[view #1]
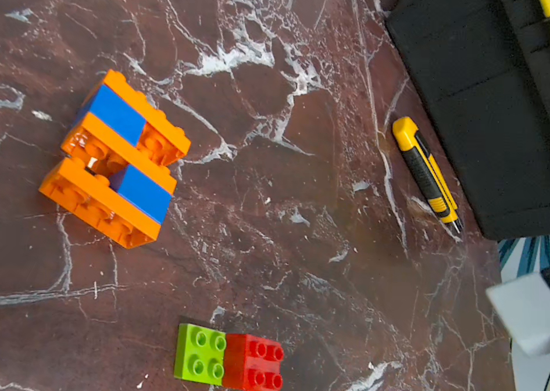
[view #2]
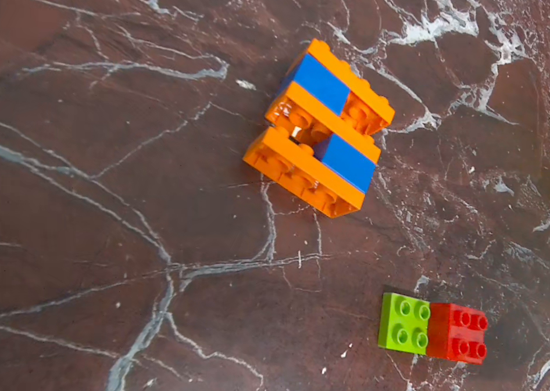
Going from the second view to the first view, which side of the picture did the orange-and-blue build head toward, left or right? left
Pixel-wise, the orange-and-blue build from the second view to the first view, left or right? left
